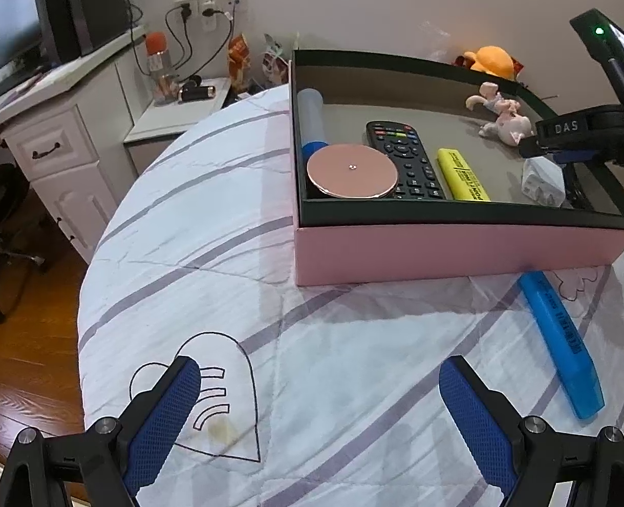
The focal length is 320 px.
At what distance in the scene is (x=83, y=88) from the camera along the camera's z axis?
0.542 metres

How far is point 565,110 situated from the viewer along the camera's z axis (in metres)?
1.073

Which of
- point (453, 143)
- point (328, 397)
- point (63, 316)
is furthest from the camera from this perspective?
point (63, 316)

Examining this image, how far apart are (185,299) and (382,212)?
0.109 meters

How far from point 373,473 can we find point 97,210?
38.55 inches

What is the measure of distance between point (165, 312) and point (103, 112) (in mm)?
813

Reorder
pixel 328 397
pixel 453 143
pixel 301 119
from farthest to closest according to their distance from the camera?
pixel 453 143 > pixel 301 119 > pixel 328 397

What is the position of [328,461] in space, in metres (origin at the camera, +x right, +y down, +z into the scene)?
(0.007, 0.087, 0.112)

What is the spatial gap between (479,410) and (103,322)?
18.3 centimetres

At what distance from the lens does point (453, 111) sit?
0.306m

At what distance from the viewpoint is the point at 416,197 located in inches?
7.26

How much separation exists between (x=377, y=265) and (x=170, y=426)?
0.121 metres

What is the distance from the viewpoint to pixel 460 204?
0.132 meters

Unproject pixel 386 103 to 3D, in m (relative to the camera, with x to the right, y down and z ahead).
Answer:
(0.078, -0.160, 0.302)

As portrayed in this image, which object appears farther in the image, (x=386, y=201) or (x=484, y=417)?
(x=386, y=201)

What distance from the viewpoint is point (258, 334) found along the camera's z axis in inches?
5.82

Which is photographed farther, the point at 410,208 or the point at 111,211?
the point at 111,211

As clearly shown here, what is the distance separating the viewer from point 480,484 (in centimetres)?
10.0

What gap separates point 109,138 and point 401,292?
88.6cm

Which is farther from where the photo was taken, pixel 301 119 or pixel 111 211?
pixel 111 211

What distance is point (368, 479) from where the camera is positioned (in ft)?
0.349

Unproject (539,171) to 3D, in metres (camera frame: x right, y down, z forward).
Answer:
(0.193, -0.073, 0.212)

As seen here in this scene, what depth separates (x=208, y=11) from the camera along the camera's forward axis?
2.577 ft
